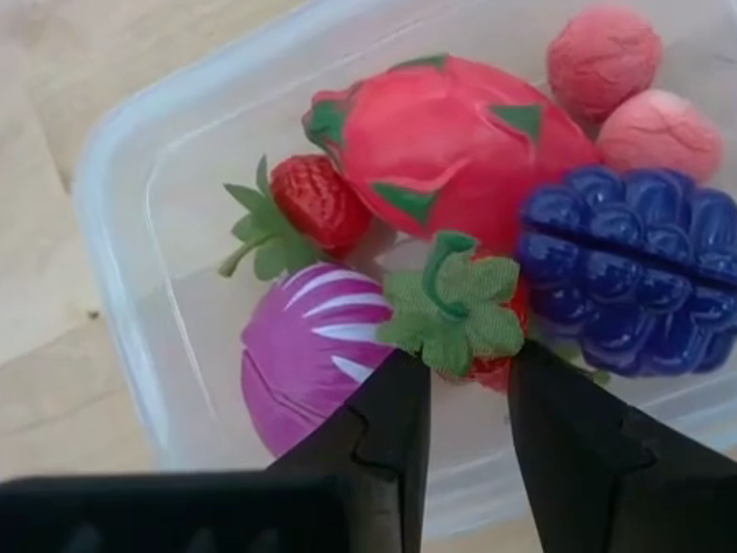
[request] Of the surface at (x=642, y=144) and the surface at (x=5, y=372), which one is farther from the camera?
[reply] The surface at (x=5, y=372)
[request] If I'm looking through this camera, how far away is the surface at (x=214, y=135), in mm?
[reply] 194mm
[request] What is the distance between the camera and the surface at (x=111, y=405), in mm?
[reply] 203mm
